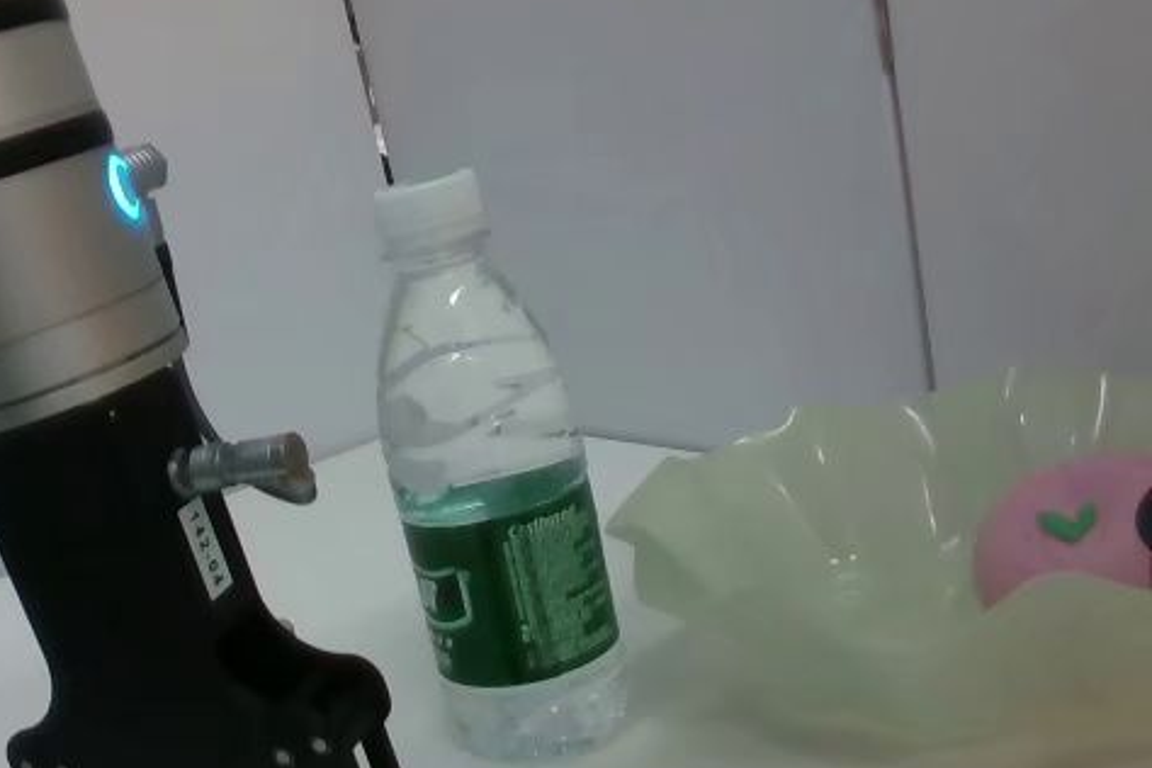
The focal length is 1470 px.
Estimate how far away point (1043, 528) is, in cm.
43.0
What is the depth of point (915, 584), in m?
0.51
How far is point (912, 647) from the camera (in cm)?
36.5
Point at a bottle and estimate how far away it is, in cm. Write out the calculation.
Position in the image: (497, 492)
Edge pixels: (416, 182), (559, 753)
Size in pixels = sqrt((559 - 416)**2 + (753 - 182)**2) = 589 px
Actual size ~ 17.5 cm
Distance from the camera = focal length * actual size / size in pixels = 1470 * 17.5 / 589 = 43.7 cm
